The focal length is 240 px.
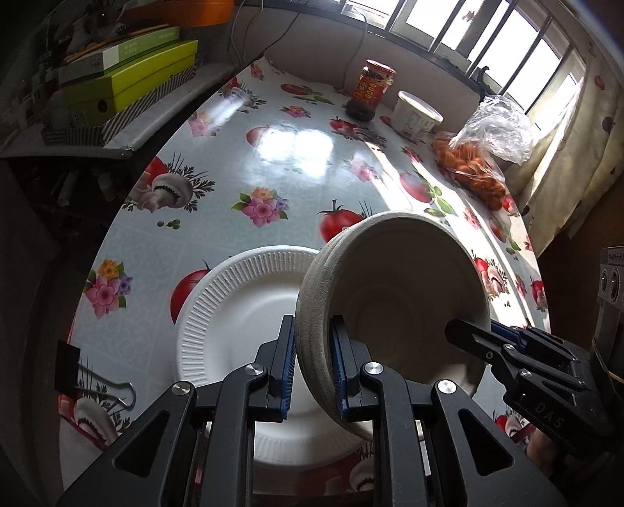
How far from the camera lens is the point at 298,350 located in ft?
0.317

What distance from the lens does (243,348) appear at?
0.544 ft

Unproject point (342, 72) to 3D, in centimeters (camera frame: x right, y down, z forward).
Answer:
(8.9, -52.7, 50.9)

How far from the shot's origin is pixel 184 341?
14.2 centimetres

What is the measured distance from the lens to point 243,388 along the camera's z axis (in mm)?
69

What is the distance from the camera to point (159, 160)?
0.225 metres

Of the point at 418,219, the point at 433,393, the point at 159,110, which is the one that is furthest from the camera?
the point at 159,110

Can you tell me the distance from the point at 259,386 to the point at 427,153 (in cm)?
56.6

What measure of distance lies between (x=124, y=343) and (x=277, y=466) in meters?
0.152

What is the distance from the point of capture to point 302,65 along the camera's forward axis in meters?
0.492

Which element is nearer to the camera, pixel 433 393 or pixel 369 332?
pixel 433 393

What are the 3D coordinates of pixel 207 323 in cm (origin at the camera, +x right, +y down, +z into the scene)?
(-7.4, 4.4, 15.9)

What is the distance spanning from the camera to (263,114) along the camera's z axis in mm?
347

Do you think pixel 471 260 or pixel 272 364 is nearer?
pixel 272 364

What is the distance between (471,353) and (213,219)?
9.71 inches

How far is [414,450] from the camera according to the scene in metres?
0.042

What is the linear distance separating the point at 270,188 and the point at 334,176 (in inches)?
3.73

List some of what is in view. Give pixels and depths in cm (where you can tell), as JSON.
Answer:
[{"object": "beige pulp bowl", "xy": [408, 293], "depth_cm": 16.0}, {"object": "black binder clip", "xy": [77, 374]}, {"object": "red-lidded jar", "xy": [371, 94], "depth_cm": 38.0}, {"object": "white tub", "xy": [415, 119], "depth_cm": 41.8}, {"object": "white ribbed paper plate", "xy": [233, 324], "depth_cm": 17.1}]
